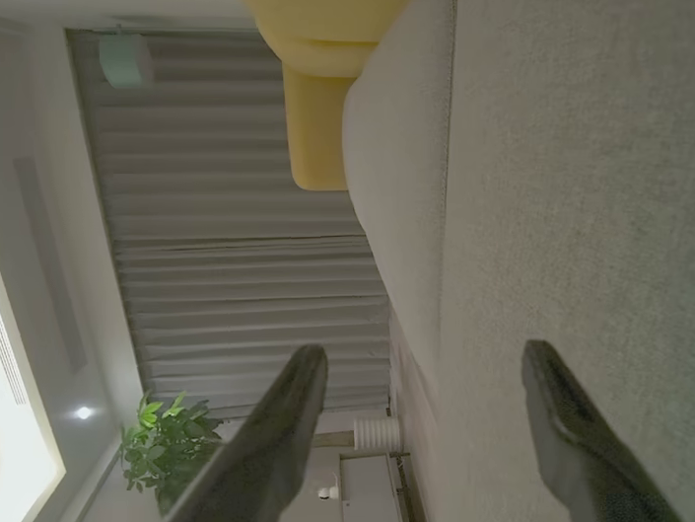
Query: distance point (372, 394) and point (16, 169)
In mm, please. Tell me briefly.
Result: The real-world distance between point (372, 394) and point (16, 169) is approximately 2929 mm.
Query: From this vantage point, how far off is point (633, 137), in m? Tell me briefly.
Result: Point (633, 137) sits 0.134 m from the camera.
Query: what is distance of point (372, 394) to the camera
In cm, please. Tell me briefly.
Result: Seen from the camera, point (372, 394) lies at a depth of 418.2 cm.
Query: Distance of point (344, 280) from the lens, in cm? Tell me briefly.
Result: Point (344, 280) appears at a camera distance of 391.2 cm.
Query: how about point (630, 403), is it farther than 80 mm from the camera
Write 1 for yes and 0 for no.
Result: 1
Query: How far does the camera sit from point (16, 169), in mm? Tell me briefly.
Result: Point (16, 169) has a depth from the camera of 3308 mm.
